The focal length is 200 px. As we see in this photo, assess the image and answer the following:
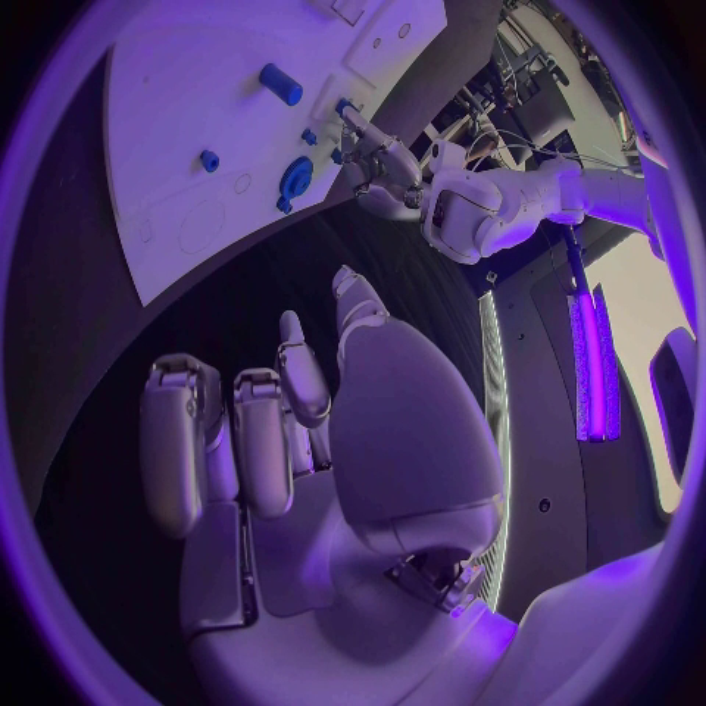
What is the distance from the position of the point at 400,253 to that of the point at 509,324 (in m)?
1.553

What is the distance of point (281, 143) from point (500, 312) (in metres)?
2.720

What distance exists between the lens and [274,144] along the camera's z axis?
0.173 m

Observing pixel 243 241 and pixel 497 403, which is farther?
pixel 497 403

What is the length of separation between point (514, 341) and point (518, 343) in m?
0.067

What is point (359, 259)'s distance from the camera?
0.942 metres

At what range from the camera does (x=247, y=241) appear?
291 mm

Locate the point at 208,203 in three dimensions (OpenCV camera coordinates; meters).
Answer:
(-0.149, -0.127, 0.158)

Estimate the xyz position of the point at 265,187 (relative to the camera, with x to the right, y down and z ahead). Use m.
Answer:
(-0.111, -0.180, 0.221)

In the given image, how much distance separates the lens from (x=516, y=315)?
68.60 inches

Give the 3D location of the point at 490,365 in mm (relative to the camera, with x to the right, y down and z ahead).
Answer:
(1436, 107, 1684)

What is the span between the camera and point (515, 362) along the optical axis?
1.438 metres

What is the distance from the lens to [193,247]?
7.14 inches

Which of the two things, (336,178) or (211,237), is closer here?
(211,237)

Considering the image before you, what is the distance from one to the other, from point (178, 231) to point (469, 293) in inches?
116.21

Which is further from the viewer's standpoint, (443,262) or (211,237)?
(443,262)

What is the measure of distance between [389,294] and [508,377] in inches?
53.27

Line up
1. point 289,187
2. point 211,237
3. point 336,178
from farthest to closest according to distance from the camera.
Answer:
point 336,178, point 289,187, point 211,237

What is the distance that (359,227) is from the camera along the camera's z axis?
104.9 cm

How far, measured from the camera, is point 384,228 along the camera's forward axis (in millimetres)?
1280

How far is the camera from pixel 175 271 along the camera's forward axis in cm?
17.6

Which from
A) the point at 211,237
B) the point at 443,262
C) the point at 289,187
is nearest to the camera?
the point at 211,237

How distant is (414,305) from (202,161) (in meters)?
1.187
